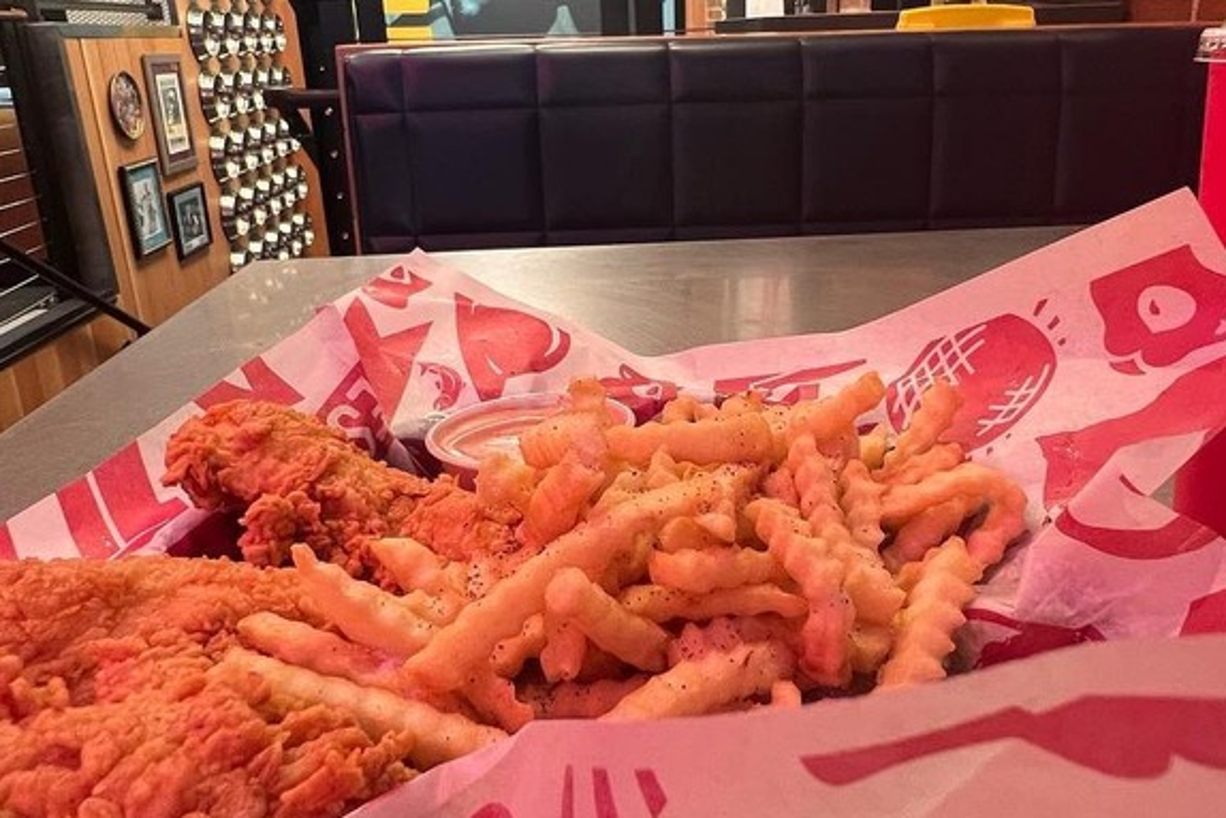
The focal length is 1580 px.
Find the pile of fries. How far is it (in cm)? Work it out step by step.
Location: (661, 573)
Edge pixels: (218, 675), (1019, 490)
Apparent size = √((1019 − 218)² + (675 − 490)²) = 822 px
Physical size ≈ 17.5 cm
Depth = focal length × physical size ÷ apparent size = 1580 × 17.5 ÷ 822 = 33.6 cm
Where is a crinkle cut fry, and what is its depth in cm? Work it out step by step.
Location: (558, 556)
Edge pixels: (409, 671), (737, 466)
Apparent size = √((737 − 409)² + (671 − 466)²) = 387 px
Physical size ≈ 7.9 cm
Depth = focal length × physical size ÷ apparent size = 1580 × 7.9 ÷ 387 = 32.3 cm
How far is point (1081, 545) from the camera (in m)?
0.354
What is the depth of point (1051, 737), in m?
0.255
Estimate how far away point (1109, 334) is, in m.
0.428
